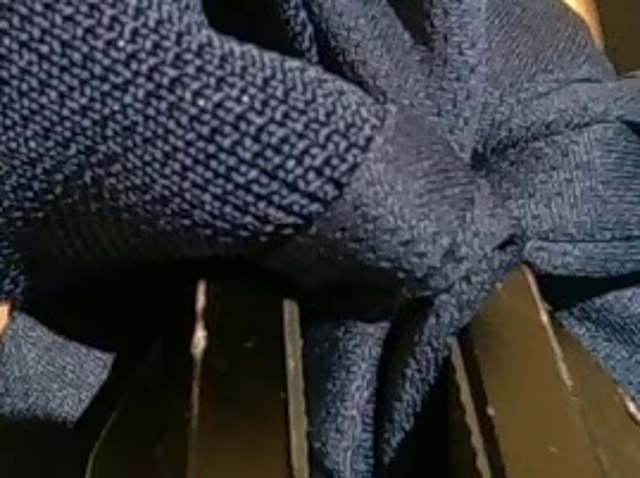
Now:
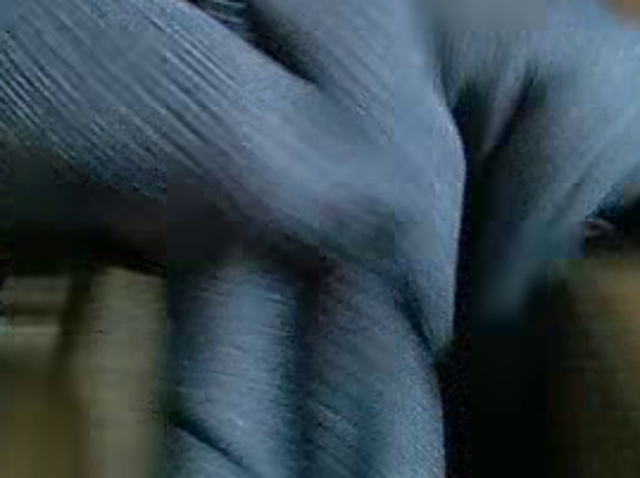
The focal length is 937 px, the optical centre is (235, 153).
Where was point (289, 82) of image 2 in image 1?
moved
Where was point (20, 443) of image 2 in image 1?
on the gripper
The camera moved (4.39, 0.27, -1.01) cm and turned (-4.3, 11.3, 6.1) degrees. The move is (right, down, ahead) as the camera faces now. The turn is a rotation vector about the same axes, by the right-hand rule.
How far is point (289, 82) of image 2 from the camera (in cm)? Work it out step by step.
Same point in image 1: it moved, so can't triangulate
Estimated depth ≈ 7.9 cm
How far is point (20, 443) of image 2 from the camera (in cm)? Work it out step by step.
Same point in image 1: it moves with the camera, so can't triangulate
Estimated depth ≈ 6.3 cm
